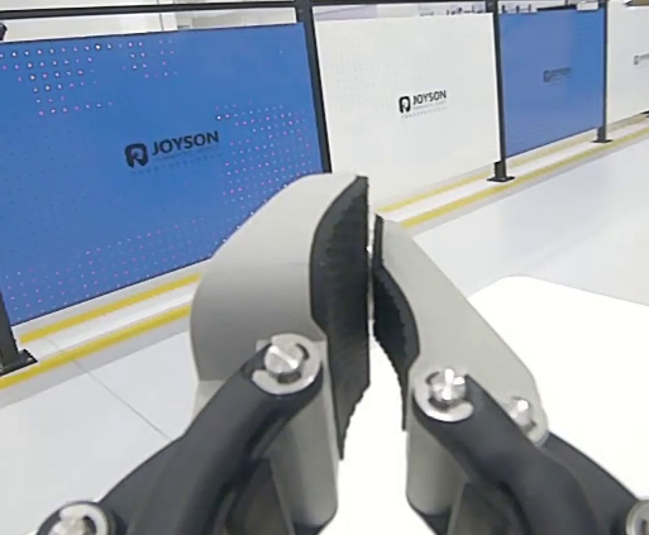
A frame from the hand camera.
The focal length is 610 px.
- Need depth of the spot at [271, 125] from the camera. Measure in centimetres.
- Around 263.5cm.
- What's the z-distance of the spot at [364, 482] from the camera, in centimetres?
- Around 51.9cm.
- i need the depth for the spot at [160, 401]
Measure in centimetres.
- Around 182.3cm.
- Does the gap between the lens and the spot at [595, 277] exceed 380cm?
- No.
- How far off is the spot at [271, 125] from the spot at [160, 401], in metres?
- Around 1.312m.
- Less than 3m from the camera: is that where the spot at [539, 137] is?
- No.
